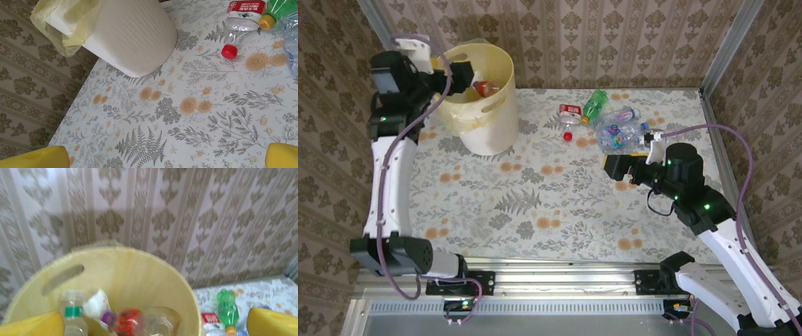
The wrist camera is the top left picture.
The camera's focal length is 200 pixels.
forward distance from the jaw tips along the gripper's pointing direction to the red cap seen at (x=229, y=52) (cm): 33
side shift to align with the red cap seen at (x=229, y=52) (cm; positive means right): 14
